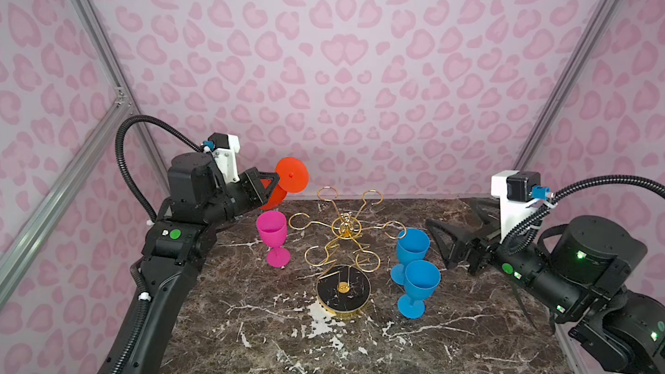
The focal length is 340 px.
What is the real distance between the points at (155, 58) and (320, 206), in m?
0.642
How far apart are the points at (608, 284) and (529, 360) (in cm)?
61.7
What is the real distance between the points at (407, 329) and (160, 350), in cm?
65.5
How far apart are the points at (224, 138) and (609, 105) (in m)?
0.896
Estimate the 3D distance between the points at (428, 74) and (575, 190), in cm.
65.9
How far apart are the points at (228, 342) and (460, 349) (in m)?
0.602
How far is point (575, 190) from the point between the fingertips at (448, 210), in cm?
17.4
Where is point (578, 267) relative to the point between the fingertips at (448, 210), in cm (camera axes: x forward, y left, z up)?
-17.5, -7.3, -6.8
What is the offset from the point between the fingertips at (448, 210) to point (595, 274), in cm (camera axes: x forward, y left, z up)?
-17.8, -8.9, -7.5
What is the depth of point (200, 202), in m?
0.514
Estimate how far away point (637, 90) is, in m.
0.748
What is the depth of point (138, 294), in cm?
44.3
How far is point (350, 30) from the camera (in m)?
0.853
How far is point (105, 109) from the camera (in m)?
0.885
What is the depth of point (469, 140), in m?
1.103
